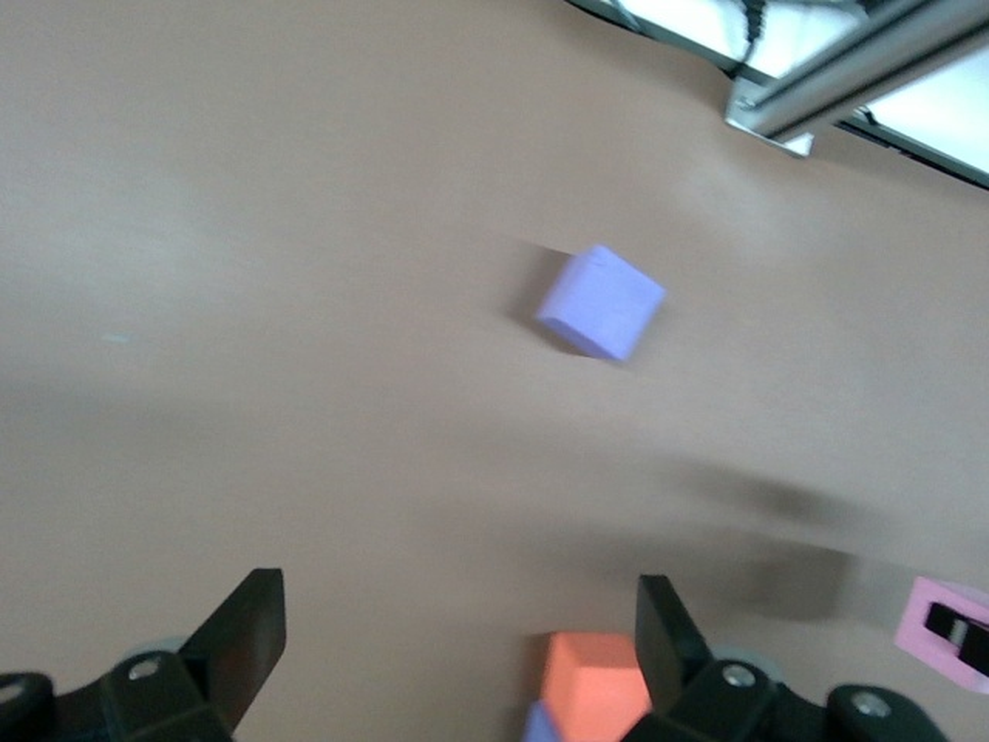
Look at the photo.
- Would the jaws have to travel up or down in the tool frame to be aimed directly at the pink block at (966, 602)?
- down
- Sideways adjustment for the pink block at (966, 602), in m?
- 0.336 m to the right
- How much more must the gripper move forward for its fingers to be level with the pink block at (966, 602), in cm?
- 24.2 cm
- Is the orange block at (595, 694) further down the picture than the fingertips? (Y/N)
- Y
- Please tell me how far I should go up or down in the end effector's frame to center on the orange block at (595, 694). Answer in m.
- 0.195 m down
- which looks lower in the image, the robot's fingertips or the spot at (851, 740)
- the spot at (851, 740)
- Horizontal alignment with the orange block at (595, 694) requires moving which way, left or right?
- right
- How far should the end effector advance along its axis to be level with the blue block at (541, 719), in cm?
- 29.4 cm
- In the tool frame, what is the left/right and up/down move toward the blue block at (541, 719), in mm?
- 44 mm to the right / 239 mm down
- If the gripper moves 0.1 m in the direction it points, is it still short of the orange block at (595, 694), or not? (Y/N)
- Y
